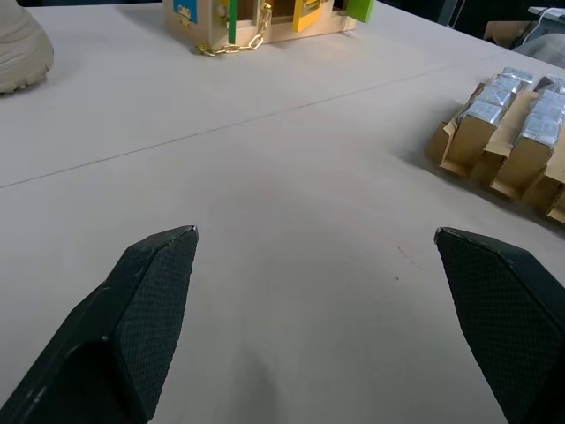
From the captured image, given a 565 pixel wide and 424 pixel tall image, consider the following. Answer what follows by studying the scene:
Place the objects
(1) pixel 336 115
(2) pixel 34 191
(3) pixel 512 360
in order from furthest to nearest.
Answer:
1. (1) pixel 336 115
2. (2) pixel 34 191
3. (3) pixel 512 360

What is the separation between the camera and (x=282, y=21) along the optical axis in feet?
1.578

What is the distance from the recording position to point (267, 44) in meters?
0.488

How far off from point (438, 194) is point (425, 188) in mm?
11

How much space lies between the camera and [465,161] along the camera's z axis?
0.965 feet

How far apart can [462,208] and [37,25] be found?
388mm

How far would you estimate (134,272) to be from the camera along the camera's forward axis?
67 mm

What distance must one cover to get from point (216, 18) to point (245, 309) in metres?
0.372

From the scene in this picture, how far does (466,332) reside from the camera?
3.37 inches

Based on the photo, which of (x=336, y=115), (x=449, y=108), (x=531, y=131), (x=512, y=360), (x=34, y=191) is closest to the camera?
(x=512, y=360)

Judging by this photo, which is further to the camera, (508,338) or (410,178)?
(410,178)

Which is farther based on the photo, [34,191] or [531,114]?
[531,114]

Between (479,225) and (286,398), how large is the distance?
197 millimetres

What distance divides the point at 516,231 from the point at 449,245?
0.207 metres

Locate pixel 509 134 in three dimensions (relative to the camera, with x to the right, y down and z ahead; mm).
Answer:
(186, -66, 281)

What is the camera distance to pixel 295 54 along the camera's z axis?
0.475 metres

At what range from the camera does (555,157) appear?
0.259 m

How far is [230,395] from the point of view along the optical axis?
144 mm

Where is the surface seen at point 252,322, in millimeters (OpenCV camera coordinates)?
(-14, 53, 170)

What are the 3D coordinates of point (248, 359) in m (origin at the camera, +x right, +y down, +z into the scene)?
(-0.015, 0.065, 0.156)

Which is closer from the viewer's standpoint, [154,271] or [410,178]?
[154,271]

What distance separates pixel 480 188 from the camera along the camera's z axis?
0.966 ft
